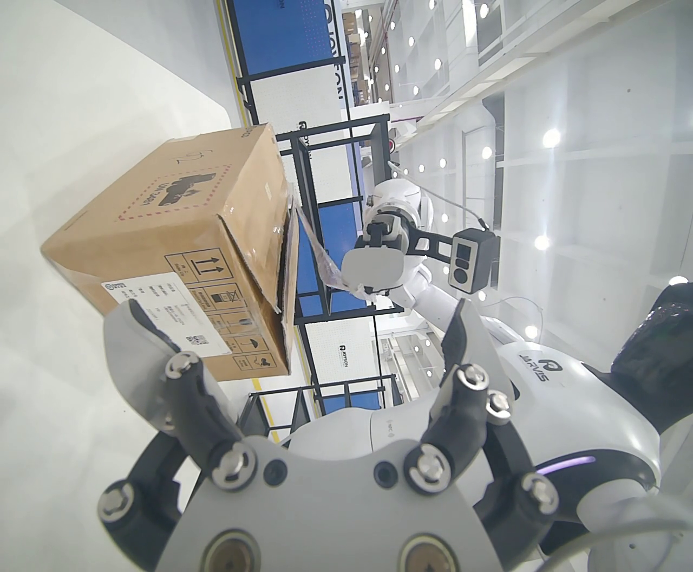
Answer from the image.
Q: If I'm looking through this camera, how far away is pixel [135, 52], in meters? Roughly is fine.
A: approx. 0.33 meters
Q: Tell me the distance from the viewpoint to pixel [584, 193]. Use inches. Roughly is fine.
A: approx. 125 inches
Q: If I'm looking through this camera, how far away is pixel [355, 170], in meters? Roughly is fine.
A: approx. 2.89 meters
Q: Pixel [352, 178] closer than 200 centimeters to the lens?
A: no
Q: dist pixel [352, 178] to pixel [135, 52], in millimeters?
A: approx. 2798 millimeters
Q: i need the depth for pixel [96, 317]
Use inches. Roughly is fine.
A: approx. 10 inches
